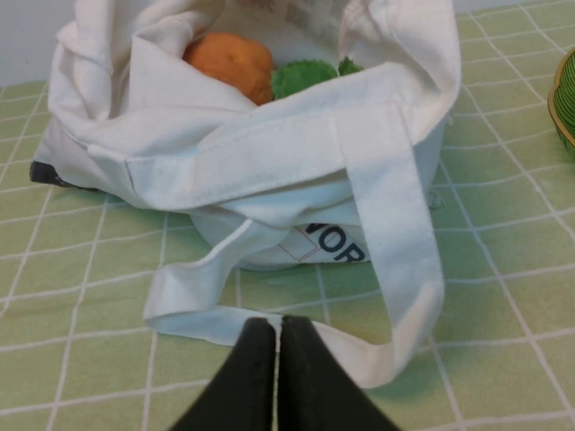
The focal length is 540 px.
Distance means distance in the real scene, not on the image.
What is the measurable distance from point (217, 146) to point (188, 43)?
4.13 inches

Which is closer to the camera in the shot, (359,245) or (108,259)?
(359,245)

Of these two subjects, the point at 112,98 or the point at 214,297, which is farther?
the point at 112,98

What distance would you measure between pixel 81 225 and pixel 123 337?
11.1 cm

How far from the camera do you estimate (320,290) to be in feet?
0.99

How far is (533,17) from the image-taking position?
0.53m

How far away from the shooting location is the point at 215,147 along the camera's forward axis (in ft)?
0.70

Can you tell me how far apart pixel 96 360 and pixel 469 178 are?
25.4cm

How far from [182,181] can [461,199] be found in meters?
0.19

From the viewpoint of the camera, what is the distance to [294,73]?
0.21 m

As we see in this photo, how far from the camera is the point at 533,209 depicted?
0.33 meters

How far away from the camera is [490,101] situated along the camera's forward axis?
0.43m

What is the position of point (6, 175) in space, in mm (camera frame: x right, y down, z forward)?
(-226, -33, 430)

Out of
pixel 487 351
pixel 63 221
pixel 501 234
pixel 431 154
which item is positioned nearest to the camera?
pixel 431 154

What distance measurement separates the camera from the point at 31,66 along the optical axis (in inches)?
21.28

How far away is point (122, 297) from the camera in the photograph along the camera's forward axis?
1.035ft

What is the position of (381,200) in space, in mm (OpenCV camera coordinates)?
(35, -6, 201)

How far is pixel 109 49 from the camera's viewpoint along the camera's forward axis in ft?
0.86

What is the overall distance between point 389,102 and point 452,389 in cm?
13.5

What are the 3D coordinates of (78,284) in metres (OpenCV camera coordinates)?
(-0.129, 0.042, 0.329)

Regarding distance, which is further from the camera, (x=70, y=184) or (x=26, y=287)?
(x=70, y=184)

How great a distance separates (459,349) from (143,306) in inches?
6.79

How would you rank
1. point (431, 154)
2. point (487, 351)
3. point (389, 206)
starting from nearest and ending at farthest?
point (389, 206), point (431, 154), point (487, 351)
